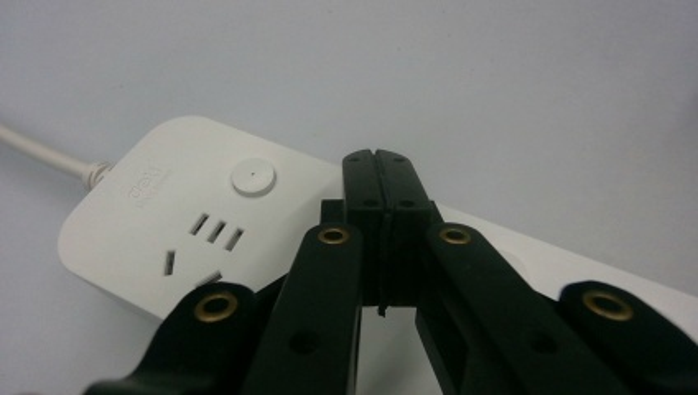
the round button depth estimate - 5 inches
